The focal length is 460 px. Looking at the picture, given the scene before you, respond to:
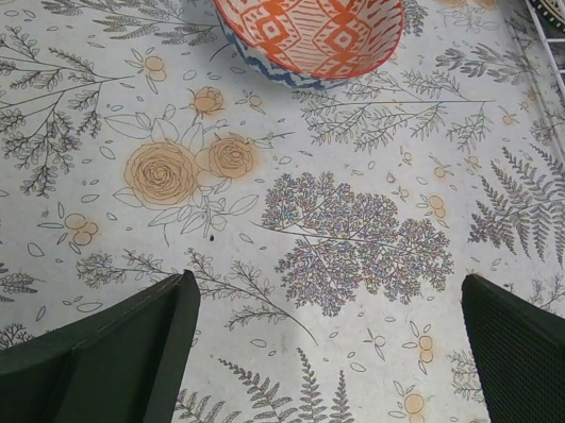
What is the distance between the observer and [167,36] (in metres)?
0.298

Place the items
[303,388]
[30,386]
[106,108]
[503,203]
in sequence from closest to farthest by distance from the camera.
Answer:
[30,386]
[303,388]
[106,108]
[503,203]

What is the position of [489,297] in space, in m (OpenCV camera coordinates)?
(0.055, 0.023, 0.115)

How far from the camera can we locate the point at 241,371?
0.245 metres

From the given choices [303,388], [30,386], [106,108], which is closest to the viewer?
[30,386]

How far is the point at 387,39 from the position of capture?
0.905 ft

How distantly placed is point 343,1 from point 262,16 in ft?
0.184

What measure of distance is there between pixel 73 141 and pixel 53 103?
0.082 ft

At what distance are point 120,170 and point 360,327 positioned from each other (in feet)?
0.535

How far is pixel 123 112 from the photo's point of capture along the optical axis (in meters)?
0.275

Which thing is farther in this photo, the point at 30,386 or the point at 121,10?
the point at 121,10

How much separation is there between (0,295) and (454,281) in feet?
0.838

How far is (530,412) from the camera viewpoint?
9.0 centimetres

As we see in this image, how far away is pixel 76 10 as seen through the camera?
0.944 ft

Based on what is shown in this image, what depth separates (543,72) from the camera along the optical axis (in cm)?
37.9

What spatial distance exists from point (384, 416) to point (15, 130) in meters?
0.255

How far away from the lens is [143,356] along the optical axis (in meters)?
0.110

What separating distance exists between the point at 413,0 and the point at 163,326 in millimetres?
344

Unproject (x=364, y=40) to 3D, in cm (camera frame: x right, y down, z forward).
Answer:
(5.4, -11.2, 29.9)

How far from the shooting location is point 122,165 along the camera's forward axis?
265 mm

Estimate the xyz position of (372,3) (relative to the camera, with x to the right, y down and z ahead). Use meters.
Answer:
(0.059, -0.135, 0.295)

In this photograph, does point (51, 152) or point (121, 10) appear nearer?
point (51, 152)

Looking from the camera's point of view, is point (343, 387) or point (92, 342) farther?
point (343, 387)
